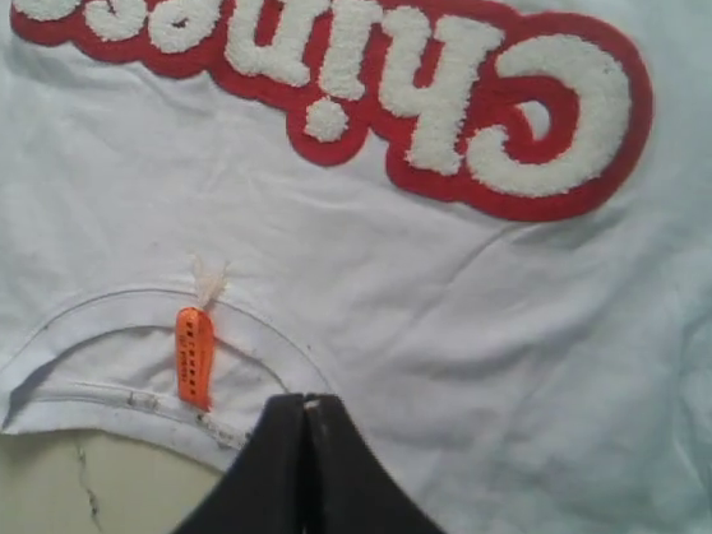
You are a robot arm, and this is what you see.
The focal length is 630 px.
is the red logo left of your jaws? (yes/no)
No.
Could you check whether the gripper is right or left of the small orange tag in this image?
Right.
Based on the image, should the gripper go right or left to steer clear of the white T-shirt @ column 449, row 194?
Left.
